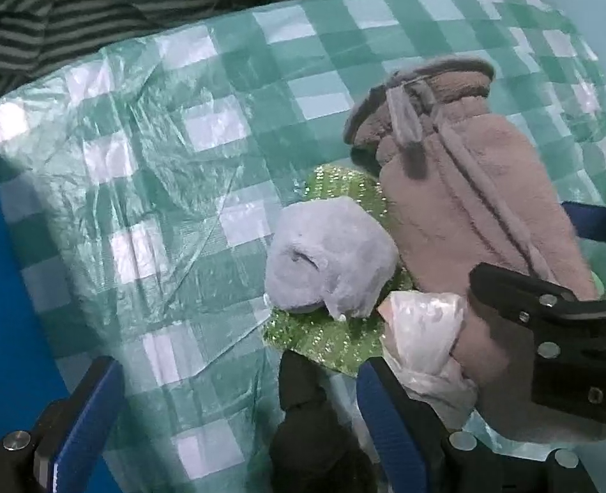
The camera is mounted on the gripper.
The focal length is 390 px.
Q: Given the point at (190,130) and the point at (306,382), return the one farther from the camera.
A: point at (190,130)
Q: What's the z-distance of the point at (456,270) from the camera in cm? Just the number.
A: 18
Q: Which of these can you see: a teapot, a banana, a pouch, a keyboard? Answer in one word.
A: Pouch
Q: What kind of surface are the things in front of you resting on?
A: They are resting on a shiny green and white checked cover.
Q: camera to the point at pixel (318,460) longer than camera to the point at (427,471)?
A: yes
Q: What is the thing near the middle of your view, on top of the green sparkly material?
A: It is a bundled-up piece of soft light grey cloth.
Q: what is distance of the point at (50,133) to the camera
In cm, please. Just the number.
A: 20
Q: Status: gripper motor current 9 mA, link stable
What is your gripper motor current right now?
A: My gripper motor current is 9 mA.
